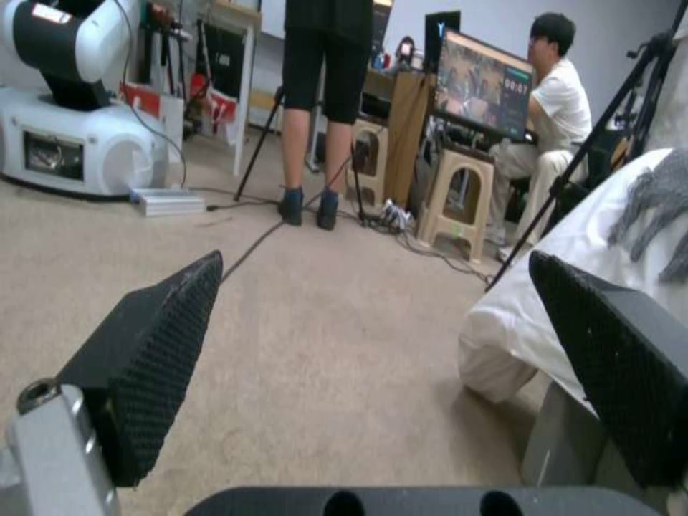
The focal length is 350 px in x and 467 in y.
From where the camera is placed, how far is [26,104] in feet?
3.706

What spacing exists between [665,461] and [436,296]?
4.461 feet

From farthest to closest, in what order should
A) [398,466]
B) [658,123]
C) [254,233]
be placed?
[254,233]
[658,123]
[398,466]

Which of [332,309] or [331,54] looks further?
[331,54]

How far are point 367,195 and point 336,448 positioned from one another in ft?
6.582

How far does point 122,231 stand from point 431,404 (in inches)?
39.71

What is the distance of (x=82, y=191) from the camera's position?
3.939ft

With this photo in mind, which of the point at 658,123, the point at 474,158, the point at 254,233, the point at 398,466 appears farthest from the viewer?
the point at 474,158

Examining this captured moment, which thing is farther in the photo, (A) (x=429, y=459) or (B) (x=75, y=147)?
(B) (x=75, y=147)

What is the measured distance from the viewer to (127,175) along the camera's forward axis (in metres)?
1.274

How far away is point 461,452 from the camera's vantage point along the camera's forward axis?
727mm

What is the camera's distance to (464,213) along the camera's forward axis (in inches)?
83.67

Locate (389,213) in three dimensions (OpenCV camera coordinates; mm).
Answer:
(258, -199, 2114)

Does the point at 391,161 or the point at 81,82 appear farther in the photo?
the point at 391,161

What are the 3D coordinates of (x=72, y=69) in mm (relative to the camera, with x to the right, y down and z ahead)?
(-887, -456, 1116)

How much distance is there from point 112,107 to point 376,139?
65.56 inches

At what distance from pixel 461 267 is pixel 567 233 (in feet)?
4.088

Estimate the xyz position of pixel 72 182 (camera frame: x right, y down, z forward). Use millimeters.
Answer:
(-943, -195, 1187)

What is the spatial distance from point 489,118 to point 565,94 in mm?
623

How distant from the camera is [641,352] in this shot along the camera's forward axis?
76 millimetres

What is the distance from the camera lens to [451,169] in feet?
6.532

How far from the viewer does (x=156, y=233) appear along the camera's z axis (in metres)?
1.159

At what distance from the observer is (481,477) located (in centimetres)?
68.4
